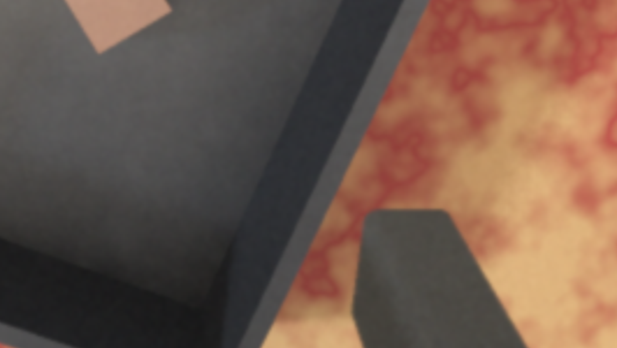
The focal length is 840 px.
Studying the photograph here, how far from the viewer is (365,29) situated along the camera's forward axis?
0.196m

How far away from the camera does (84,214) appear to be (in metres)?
0.225

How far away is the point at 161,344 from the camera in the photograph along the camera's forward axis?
0.211m

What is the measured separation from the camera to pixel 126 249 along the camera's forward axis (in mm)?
231

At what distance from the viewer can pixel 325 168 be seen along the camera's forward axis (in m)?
0.188

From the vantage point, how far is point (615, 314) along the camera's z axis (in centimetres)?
27.1

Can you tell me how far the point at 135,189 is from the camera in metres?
0.226

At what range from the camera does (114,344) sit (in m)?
0.200
